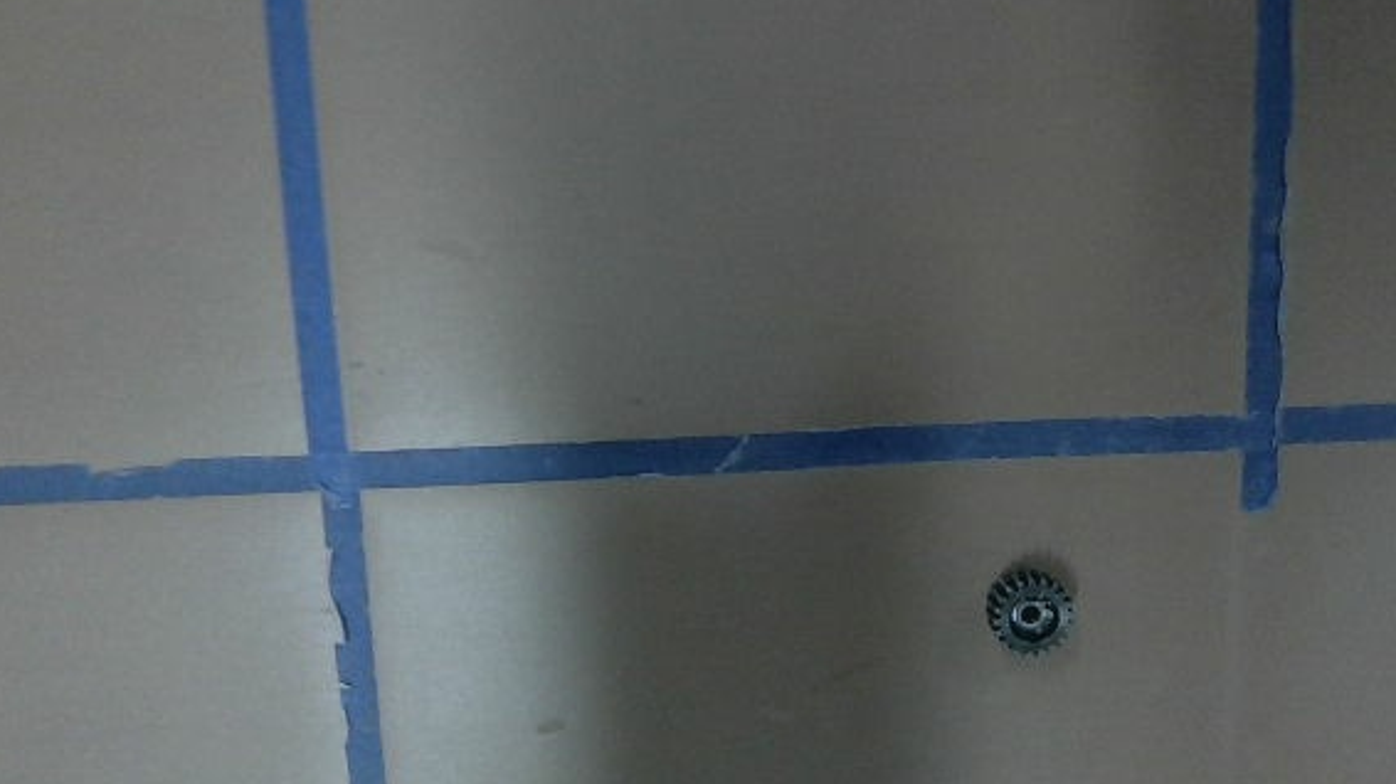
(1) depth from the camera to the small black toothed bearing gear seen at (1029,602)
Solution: 306 millimetres
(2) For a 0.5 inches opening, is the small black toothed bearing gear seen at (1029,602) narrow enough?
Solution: nope
